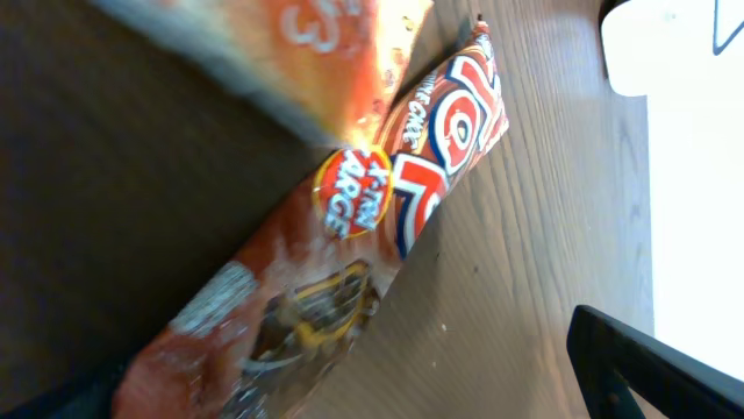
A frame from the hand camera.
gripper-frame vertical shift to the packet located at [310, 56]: 2.6 in up
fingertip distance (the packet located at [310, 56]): 2.8 in
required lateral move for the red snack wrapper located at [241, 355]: Left
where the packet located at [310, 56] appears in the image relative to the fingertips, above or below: Above
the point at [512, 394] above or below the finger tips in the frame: Below
